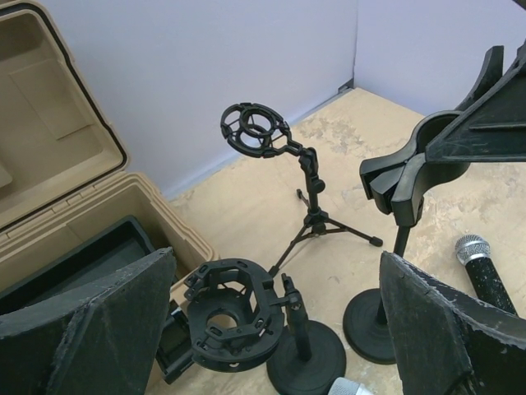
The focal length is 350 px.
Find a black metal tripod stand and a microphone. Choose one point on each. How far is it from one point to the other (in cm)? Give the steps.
Black metal tripod stand: pixel (316, 220), depth ≈ 57.7 cm
Microphone: pixel (473, 251), depth ≈ 53.9 cm
Difference in the image plane ≈ 24.5 cm
Depth difference = 57.7 - 53.9 = 3.8 cm
Straight-line distance = √(difference in the image plane² + depth difference²) = √(24.5² + 3.8²) = 24.8 cm
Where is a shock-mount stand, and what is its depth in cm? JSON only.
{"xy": [302, 351], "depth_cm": 44.9}
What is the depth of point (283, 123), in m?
0.511
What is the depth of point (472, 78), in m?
0.738
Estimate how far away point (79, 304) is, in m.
0.085
